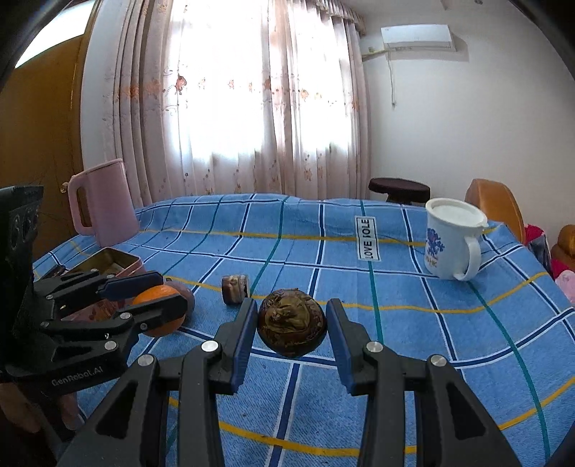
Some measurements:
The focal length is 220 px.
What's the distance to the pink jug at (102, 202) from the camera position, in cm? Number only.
39.8

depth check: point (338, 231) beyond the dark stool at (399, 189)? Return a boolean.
False

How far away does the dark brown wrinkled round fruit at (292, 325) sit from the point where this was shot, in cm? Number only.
10.8

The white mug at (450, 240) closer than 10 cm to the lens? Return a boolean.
False

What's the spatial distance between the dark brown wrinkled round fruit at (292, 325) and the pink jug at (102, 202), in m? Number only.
0.576

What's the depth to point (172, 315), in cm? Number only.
13.2

